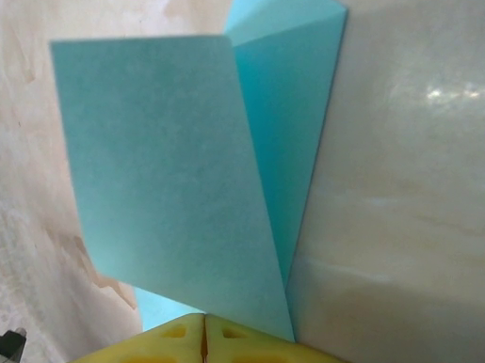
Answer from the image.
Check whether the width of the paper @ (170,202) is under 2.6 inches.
Yes.
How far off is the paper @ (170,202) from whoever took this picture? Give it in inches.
2.7 inches.
